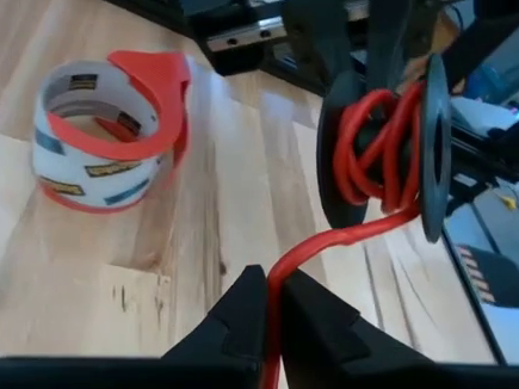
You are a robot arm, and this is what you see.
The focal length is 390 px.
The true width of the red tape dispenser seen at <98, 173> is 9.6 centimeters.
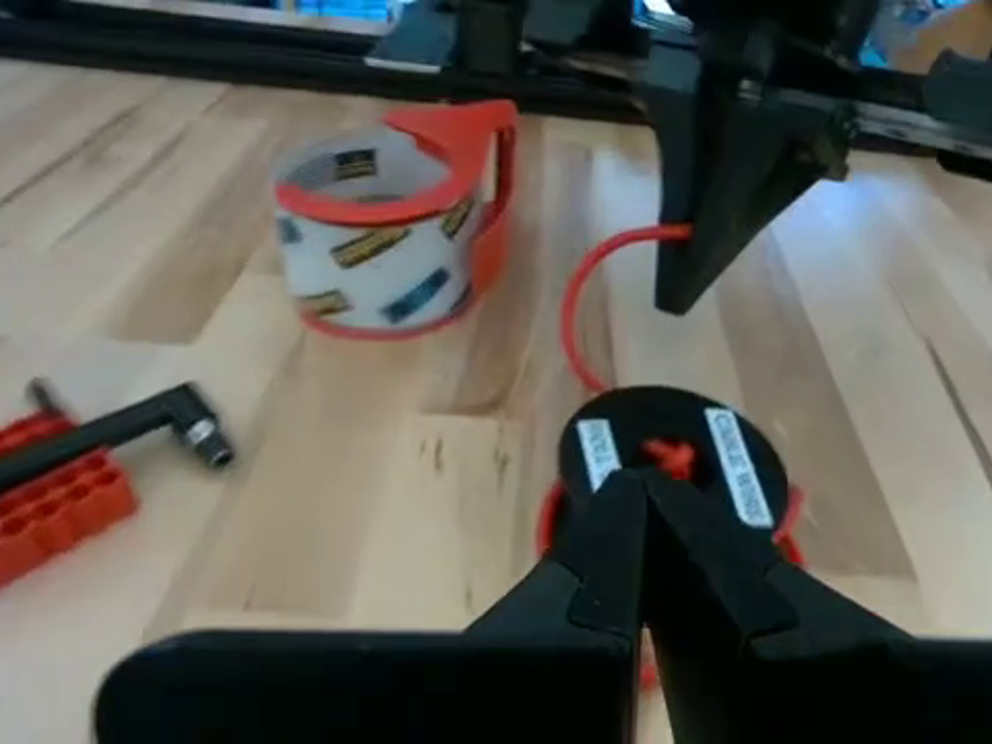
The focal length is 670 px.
The true width of the red-rimmed tape roll seen at <393, 234> is 8.9 centimeters.
